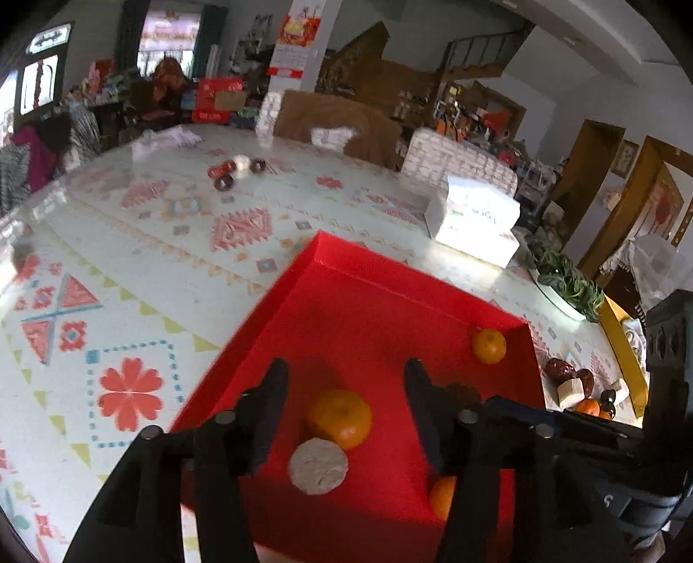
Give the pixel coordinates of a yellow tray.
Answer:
(620, 345)

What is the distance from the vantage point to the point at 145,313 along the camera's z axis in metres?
0.17

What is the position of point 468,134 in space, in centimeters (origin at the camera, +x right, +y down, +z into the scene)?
(127.1, -156.3, 233.3)

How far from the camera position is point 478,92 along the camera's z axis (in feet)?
10.24

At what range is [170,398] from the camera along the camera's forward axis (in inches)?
5.10

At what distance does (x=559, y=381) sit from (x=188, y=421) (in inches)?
13.32

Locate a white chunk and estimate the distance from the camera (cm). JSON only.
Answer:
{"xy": [318, 466], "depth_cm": 10.1}

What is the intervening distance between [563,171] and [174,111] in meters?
5.07

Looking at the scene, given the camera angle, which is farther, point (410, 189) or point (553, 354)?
point (410, 189)

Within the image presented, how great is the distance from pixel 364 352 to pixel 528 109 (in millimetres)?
5095

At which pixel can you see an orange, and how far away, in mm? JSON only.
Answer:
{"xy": [340, 418], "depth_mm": 125}

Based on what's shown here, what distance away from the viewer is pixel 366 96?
9.872 feet

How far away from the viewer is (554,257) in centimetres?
38.4

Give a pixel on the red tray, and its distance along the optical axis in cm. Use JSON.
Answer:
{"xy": [414, 283], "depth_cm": 24.4}

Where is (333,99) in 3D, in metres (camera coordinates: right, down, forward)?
(-0.040, -0.572, 0.707)

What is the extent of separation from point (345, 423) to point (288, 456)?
4.1 centimetres

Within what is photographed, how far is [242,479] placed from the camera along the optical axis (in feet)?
0.35

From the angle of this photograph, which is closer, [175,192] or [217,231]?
[217,231]

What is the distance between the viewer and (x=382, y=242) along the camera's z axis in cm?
33.0

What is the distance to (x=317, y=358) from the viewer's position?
0.18 meters

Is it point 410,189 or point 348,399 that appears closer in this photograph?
point 348,399
